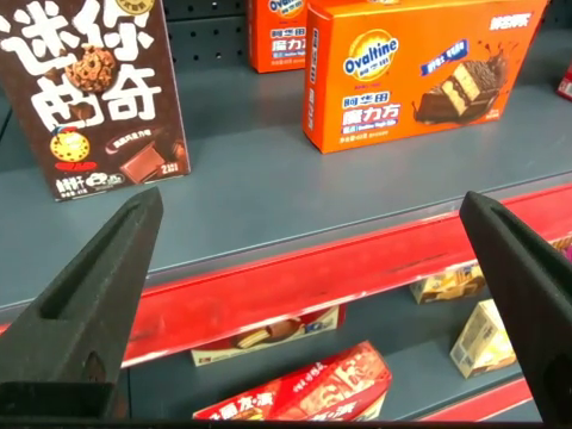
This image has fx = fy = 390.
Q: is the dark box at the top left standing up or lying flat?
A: It's standing upright on the shelf.
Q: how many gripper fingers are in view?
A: two
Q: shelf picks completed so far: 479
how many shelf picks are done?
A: 479 picks
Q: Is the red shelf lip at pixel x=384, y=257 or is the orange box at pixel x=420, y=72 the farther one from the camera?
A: The orange box.
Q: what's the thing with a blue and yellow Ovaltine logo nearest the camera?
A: an orange snack box
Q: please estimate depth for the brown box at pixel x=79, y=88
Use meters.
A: 0.226 metres.
